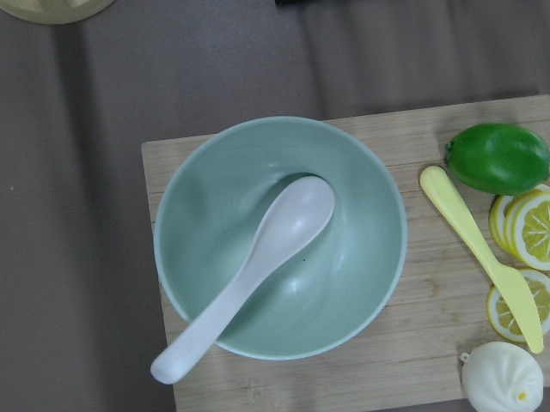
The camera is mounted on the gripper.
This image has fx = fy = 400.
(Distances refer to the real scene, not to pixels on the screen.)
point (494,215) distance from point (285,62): 21 cm
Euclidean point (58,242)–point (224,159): 19 cm
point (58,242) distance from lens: 33 cm
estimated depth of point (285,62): 33 cm
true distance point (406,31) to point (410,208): 15 cm
